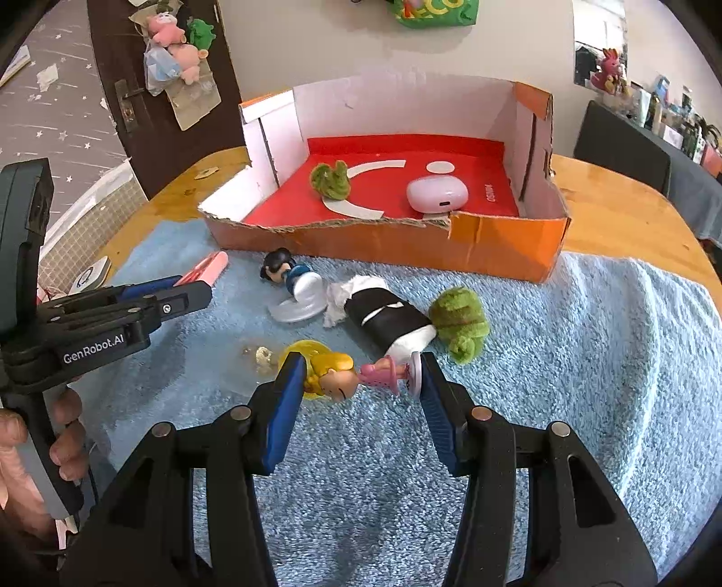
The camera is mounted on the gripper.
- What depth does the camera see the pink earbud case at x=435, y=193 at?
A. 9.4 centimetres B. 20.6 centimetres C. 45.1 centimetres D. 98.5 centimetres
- B.
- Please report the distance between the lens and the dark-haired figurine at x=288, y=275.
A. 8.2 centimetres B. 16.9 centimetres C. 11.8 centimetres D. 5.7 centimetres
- B.
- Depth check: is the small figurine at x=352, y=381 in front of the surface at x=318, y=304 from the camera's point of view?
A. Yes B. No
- A.
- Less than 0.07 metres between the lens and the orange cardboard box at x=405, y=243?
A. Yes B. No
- B.
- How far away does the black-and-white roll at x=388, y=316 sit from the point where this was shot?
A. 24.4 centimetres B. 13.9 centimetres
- B.
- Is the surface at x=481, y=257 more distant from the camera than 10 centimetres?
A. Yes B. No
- A.
